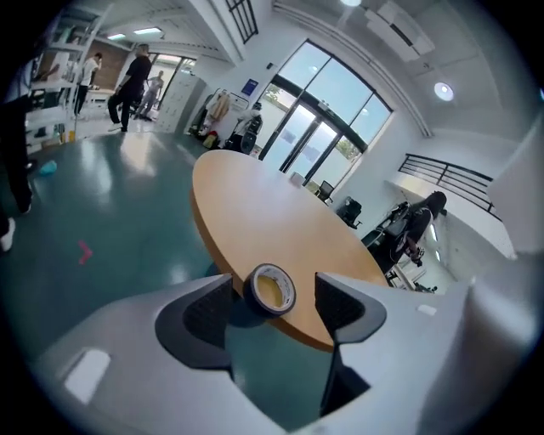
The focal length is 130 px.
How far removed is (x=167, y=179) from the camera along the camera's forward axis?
1313 mm

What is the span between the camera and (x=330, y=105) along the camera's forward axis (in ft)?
10.24

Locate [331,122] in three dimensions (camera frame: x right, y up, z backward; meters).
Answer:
(1.799, 2.885, -3.344)

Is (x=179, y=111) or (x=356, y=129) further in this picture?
(x=356, y=129)

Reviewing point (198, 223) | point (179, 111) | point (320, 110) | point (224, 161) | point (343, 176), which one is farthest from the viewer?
point (343, 176)

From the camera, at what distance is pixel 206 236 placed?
0.17 m

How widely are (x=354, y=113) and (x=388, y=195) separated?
323.2cm

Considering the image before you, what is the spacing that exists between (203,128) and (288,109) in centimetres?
255.4

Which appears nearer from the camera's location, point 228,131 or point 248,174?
point 248,174

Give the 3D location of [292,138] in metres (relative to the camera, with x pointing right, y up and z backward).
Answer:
(0.602, 2.392, -3.706)

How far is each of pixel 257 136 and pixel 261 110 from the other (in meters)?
0.81

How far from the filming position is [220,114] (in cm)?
285.1

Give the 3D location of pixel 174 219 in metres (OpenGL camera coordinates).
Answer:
(-0.911, -0.048, -1.015)

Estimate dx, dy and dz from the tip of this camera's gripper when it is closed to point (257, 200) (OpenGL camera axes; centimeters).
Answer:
(-5.0, 8.8, -21.2)

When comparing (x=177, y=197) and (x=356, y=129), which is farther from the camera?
(x=356, y=129)

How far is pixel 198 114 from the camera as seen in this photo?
2.86m

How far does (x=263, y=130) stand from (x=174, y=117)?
2.72 metres

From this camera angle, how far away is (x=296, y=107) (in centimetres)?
322.4

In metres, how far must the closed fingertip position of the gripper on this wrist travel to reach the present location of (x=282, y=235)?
0.16

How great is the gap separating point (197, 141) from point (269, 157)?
7.321 ft

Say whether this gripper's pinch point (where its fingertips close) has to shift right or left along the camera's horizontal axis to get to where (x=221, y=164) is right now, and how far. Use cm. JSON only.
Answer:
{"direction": "left", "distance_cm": 17.3}

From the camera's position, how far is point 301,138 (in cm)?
367.5

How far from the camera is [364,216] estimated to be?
4.40 m

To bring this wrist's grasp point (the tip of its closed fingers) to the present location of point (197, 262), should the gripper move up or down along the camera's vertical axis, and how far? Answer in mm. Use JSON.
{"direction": "down", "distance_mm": 324}

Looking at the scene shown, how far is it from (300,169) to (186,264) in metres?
4.12

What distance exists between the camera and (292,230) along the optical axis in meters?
0.31

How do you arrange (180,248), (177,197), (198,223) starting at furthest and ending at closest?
(177,197) > (180,248) > (198,223)
